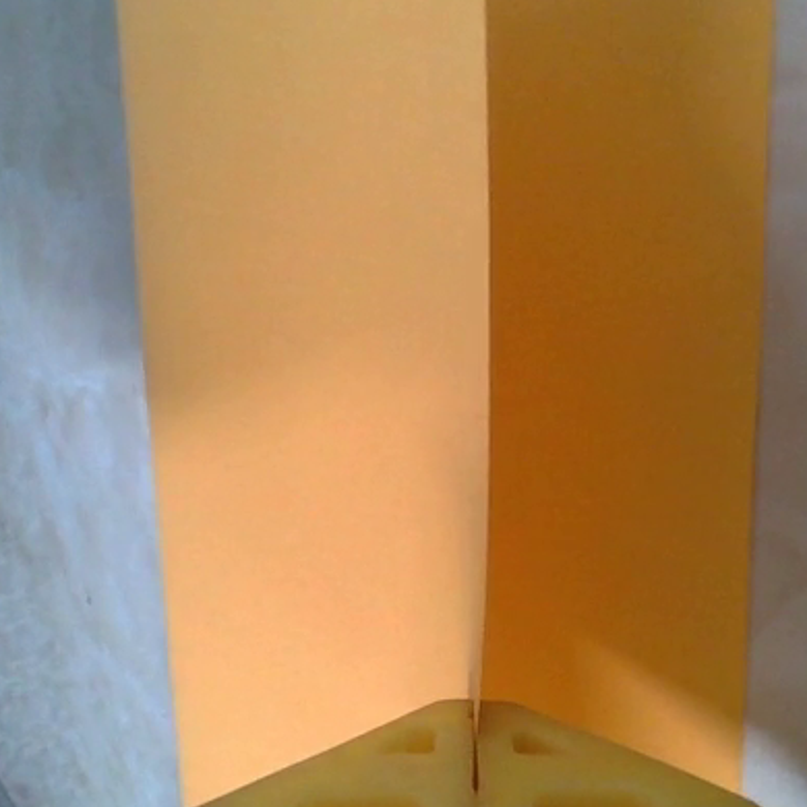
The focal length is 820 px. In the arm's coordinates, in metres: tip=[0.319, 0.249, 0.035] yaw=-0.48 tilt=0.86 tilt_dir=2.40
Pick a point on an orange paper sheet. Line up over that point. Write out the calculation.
Orange paper sheet: at (611, 230)
Where the gripper would land: (579, 684)
Gap right in the image ≈ 0.001 m
Gap up in the image ≈ 0.057 m
Image right, in the arm's axes = (cos(yaw), sin(yaw)) = (cos(-0.48), sin(-0.48)) = (0.887, -0.462)
Image up, in the arm's axes = (-sin(yaw), cos(yaw)) = (0.462, 0.887)
Move = gap right * image right + gap up * image up = 0.001 * (0.887, -0.462) + 0.057 * (0.462, 0.887) = (0.027, 0.050) m
Target = tip + move = (0.319, 0.249) + (0.027, 0.050) = (0.346, 0.299) m
Distance to move = sqrt(0.027^2 + 0.050^2) = 0.057 m
Lined up before moving (within 0.02 m)? 0.057 >= 0.02, so no
